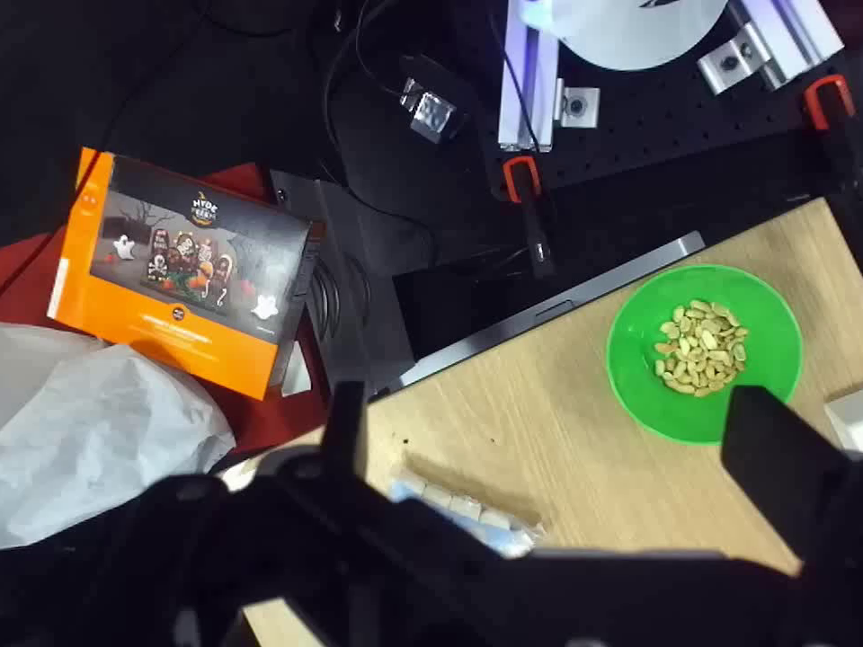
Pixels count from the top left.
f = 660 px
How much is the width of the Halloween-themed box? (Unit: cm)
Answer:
25.0
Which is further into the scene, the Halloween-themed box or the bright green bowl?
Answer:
Halloween-themed box
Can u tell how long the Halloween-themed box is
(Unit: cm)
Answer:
35.3
